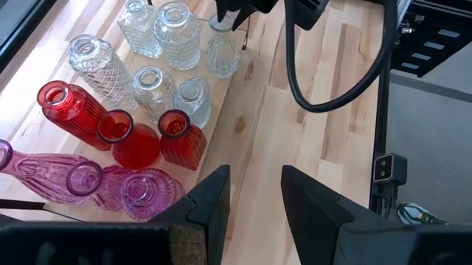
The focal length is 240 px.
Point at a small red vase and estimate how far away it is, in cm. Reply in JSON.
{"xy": [133, 138], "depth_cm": 30.3}
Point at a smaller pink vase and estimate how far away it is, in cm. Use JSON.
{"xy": [94, 183], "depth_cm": 24.7}
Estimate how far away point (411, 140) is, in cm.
140.4
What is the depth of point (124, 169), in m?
0.302
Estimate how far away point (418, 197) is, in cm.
128.4
